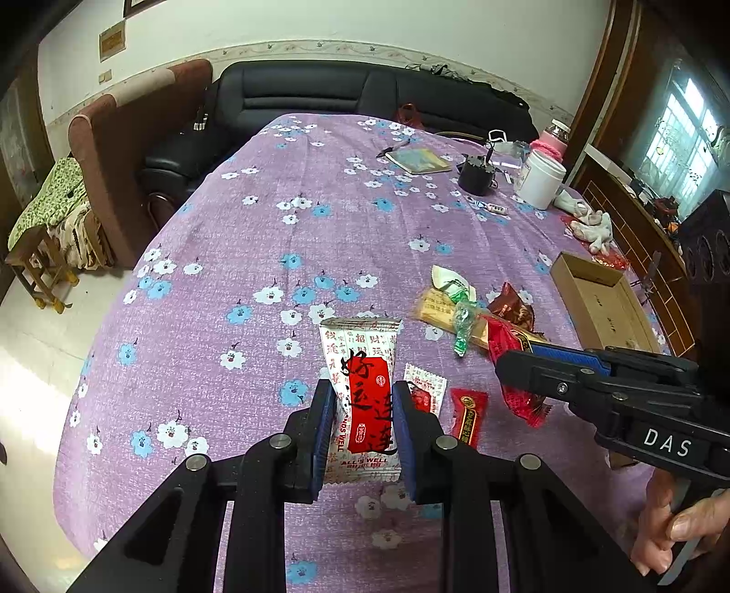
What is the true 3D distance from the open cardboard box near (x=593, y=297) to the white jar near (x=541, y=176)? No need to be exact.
0.25 m

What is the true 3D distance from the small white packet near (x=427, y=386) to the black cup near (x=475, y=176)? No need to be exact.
0.38 m

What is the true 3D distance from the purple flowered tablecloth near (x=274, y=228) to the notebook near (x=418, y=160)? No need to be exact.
0.33 m

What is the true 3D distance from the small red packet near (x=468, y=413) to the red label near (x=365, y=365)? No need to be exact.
0.13 m

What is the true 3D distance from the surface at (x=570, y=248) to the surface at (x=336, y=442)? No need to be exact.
0.52 m

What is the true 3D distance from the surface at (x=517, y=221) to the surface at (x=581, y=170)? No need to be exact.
1.35 m

